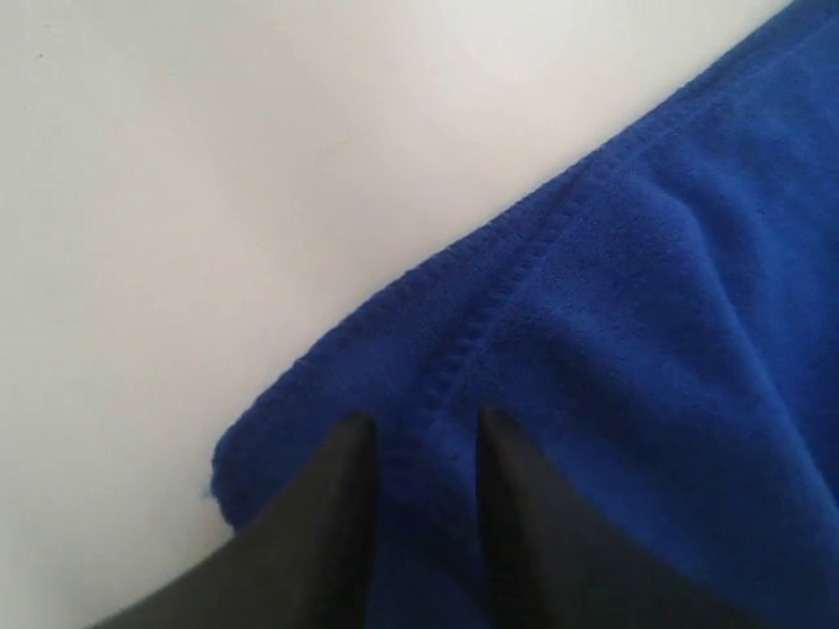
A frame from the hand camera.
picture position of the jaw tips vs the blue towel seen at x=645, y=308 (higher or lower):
lower
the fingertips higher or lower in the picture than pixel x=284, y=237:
lower
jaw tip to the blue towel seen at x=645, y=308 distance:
6.7 cm
